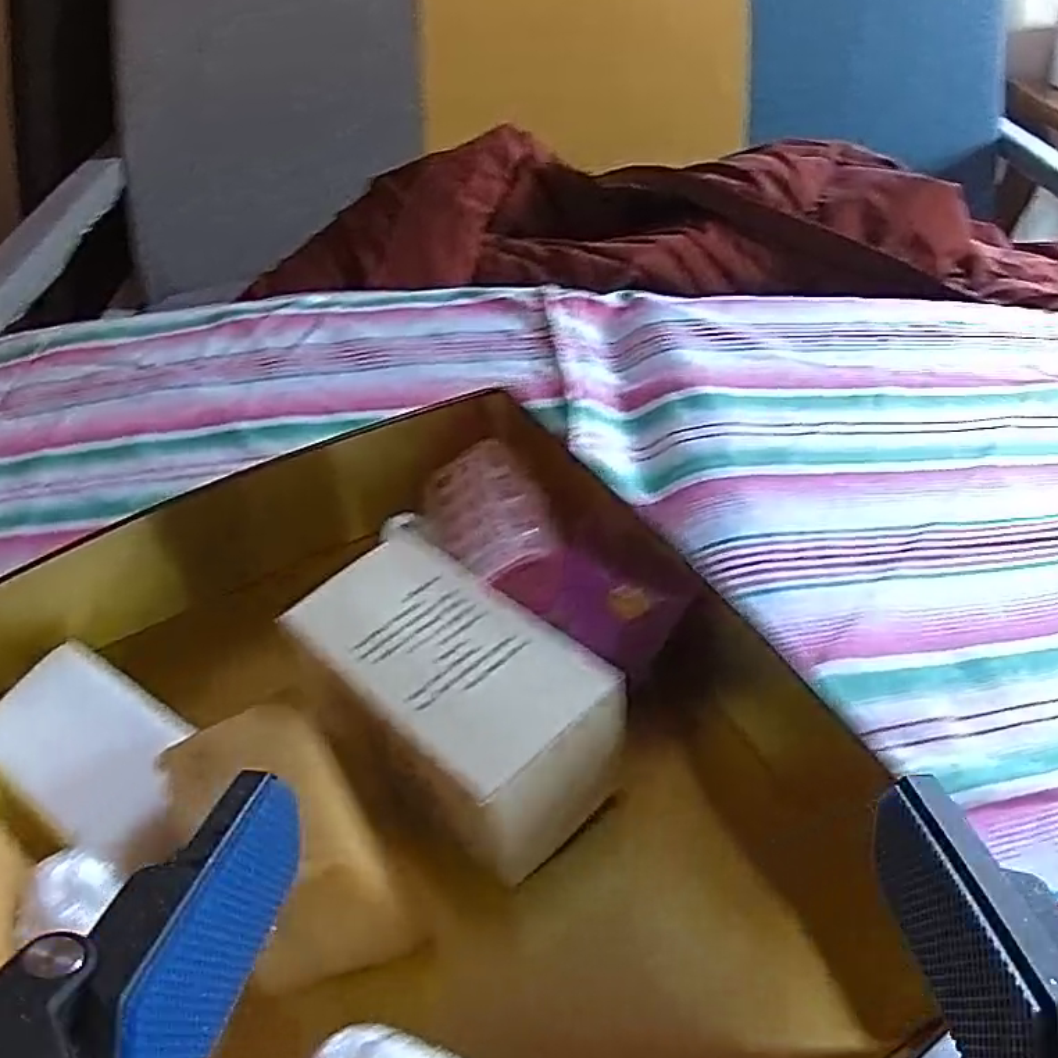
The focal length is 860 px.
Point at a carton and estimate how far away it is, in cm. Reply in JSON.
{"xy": [464, 685], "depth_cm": 23.1}
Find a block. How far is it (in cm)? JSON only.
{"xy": [77, 740], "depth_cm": 25.3}
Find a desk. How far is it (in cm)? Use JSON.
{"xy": [937, 463], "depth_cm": 40.4}
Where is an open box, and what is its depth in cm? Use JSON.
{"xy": [810, 756], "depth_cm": 24.4}
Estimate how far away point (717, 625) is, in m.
0.27
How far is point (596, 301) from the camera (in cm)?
51.1
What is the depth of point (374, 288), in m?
0.58
